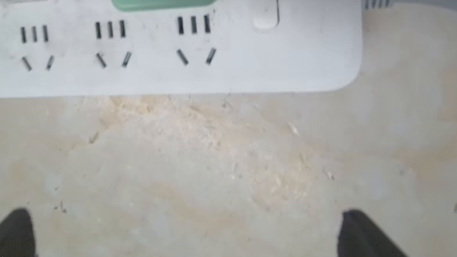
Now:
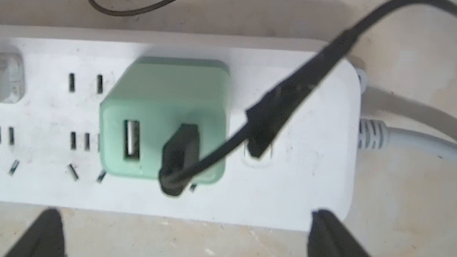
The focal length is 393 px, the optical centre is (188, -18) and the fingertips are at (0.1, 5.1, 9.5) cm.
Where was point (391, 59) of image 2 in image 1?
out of view
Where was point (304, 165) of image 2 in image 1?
[311, 23]
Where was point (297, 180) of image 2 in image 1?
[306, 39]
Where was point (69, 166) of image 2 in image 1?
[97, 55]
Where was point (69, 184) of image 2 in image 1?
[99, 71]
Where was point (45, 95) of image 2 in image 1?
out of view
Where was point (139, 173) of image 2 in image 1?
[145, 0]
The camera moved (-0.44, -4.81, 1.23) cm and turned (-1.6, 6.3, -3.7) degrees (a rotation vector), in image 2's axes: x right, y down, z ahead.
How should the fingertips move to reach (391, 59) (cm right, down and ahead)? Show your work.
In image 1: out of view, so can't triangulate
Depth by eye: about 17.8 cm
Right of the camera: about 9.2 cm
Down from the camera: about 3.2 cm
From the fingertips = (right, down, depth) - fingertips = (9.2, 3.2, 17.8) - (0.1, 5.1, 9.5) = (9.1, -1.9, 8.3) cm
Between the fingers? no
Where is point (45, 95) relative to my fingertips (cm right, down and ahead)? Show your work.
In image 1: out of view, so can't triangulate
Depth by eye: about 16.9 cm
Right of the camera: about -6.1 cm
Down from the camera: about 4.5 cm
From the fingertips = (right, down, depth) - fingertips = (-6.1, 4.5, 16.9) - (0.1, 5.1, 9.5) = (-6.2, -0.6, 7.4) cm
Between the fingers? no
